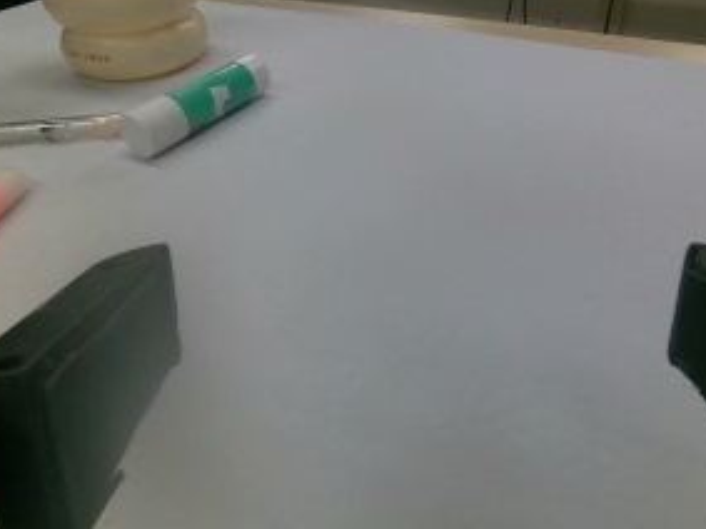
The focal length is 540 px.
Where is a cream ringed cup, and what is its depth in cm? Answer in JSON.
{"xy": [116, 1], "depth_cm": 33.8}
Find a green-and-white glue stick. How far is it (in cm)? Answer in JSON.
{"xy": [195, 106], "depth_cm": 29.7}
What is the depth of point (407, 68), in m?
0.369
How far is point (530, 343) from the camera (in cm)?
17.9
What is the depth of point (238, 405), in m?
0.163
